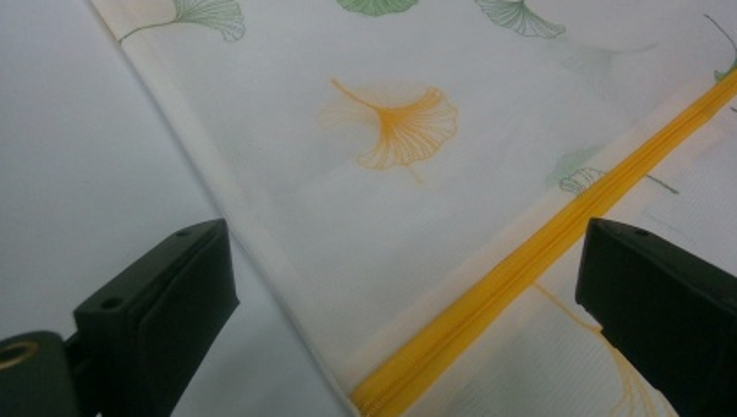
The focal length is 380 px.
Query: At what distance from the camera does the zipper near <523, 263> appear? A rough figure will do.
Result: 147 millimetres.
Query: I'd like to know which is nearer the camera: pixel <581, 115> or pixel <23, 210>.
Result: Pixel <23, 210>.
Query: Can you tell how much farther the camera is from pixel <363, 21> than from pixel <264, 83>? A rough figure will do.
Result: 30 millimetres.
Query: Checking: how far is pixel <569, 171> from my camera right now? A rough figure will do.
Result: 171 millimetres.
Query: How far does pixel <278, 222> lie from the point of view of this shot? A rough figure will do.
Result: 142 millimetres.
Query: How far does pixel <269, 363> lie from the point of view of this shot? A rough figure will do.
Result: 119 millimetres.
